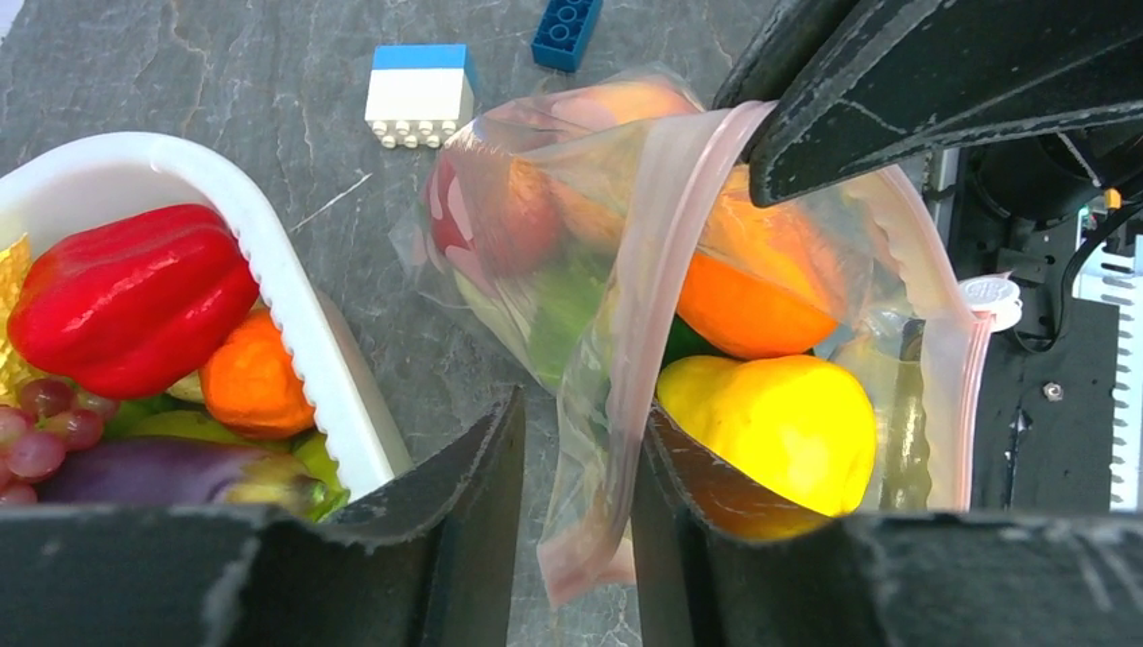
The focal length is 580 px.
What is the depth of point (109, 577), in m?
0.033
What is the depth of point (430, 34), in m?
0.433
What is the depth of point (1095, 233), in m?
0.355
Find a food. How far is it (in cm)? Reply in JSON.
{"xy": [140, 289], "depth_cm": 24.3}
